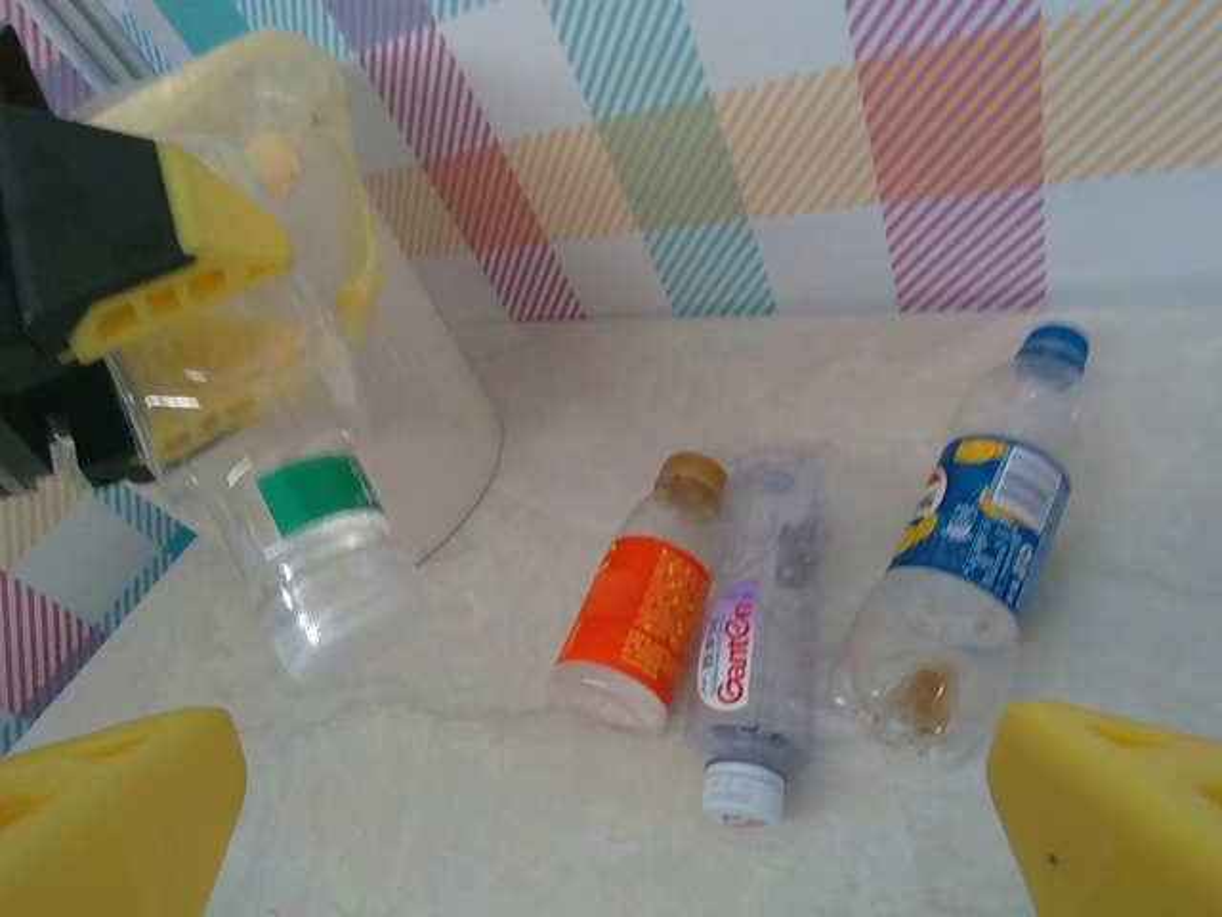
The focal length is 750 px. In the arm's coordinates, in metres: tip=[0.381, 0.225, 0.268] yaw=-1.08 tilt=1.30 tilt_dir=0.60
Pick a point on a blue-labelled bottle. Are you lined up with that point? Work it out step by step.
Blue-labelled bottle: at (927, 660)
Going straight down, the gripper lands: below the image
Offset right in the image ≈ 0.052 m
Offset up in the image ≈ 0.127 m
Image right, in the arm's axes = (cos(yaw), sin(yaw)) = (cos(-1.08), sin(-1.08)) = (0.471, -0.882)
Image up, in the arm's axes = (-sin(yaw), cos(yaw)) = (0.882, 0.471)
Move = offset right × image right + offset up × image up = 0.052 × (0.471, -0.882) + 0.127 × (0.882, 0.471) = (0.137, 0.014) m
New position = tip + move = (0.381, 0.225) + (0.137, 0.014) = (0.518, 0.239) m
Length of the move = √(0.137² + 0.014²) = 0.138 m
Lined up (within 0.02 m)? 0.138 ≥ 0.02, so no
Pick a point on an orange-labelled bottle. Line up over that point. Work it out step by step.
Orange-labelled bottle: at (621, 663)
Going straight down, the gripper lands: below the image
Offset right in the image ≈ -0.074 m
Offset up in the image ≈ 0.140 m
Image right, in the arm's axes = (cos(yaw), sin(yaw)) = (cos(-1.08), sin(-1.08)) = (0.471, -0.882)
Image up, in the arm's axes = (-sin(yaw), cos(yaw)) = (0.882, 0.471)
Move = offset right × image right + offset up × image up = -0.074 × (0.471, -0.882) + 0.140 × (0.882, 0.471) = (0.089, 0.131) m
New position = tip + move = (0.381, 0.225) + (0.089, 0.131) = (0.470, 0.356) m
Length of the move = √(0.089² + 0.131²) = 0.158 m
Lined up to begin with (within 0.02 m)? 0.158 ≥ 0.02, so no
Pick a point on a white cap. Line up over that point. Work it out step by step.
White cap: at (745, 793)
Going straight down, the gripper lands: below the image
Offset right in the image ≈ -0.030 m
Offset up in the image ≈ 0.083 m
Image right, in the arm's axes = (cos(yaw), sin(yaw)) = (cos(-1.08), sin(-1.08)) = (0.471, -0.882)
Image up, in the arm's axes = (-sin(yaw), cos(yaw)) = (0.882, 0.471)
Move = offset right × image right + offset up × image up = -0.030 × (0.471, -0.882) + 0.083 × (0.882, 0.471) = (0.059, 0.066) m
New position = tip + move = (0.381, 0.225) + (0.059, 0.066) = (0.440, 0.291) m
Length of the move = √(0.059² + 0.066²) = 0.089 m
Lined up to begin with (within 0.02 m)? 0.089 ≥ 0.02, so no
